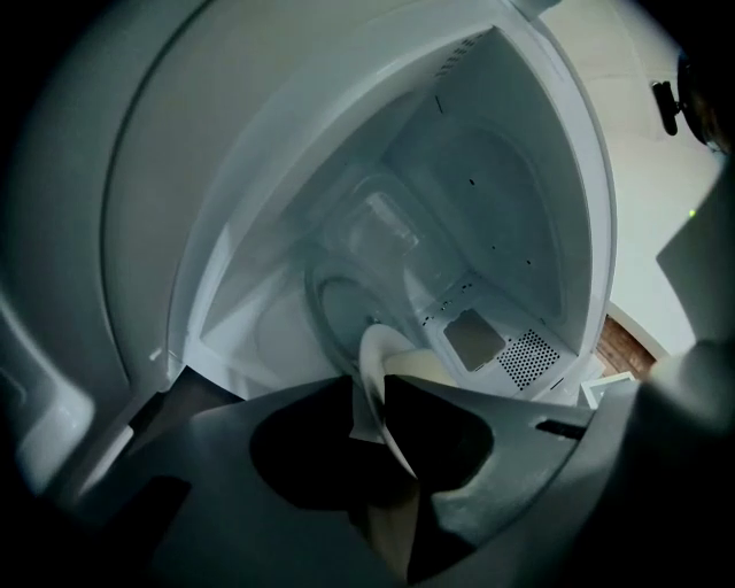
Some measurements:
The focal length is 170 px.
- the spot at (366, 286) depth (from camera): 0.29 m
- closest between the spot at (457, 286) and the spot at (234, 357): The spot at (234, 357)
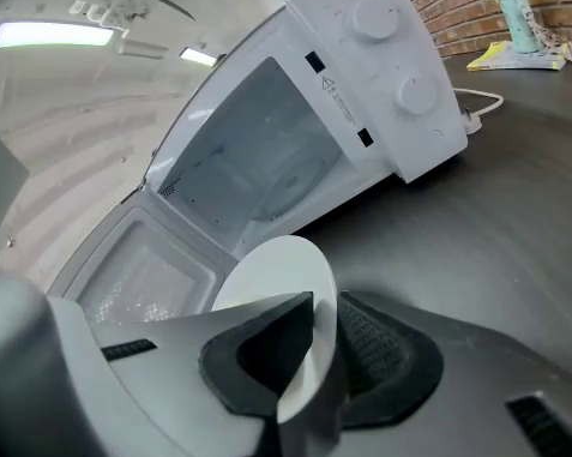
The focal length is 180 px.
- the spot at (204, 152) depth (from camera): 0.38 m
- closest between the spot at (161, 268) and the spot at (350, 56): The spot at (350, 56)
